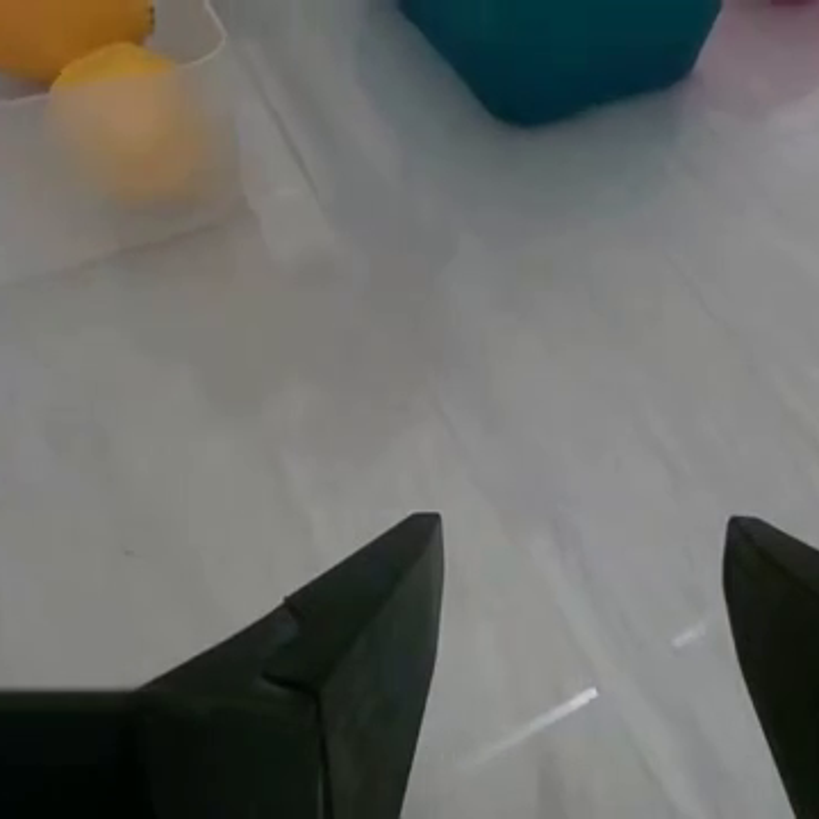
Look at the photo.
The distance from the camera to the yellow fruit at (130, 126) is 24.0cm.
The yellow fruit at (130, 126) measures 4.4cm across.
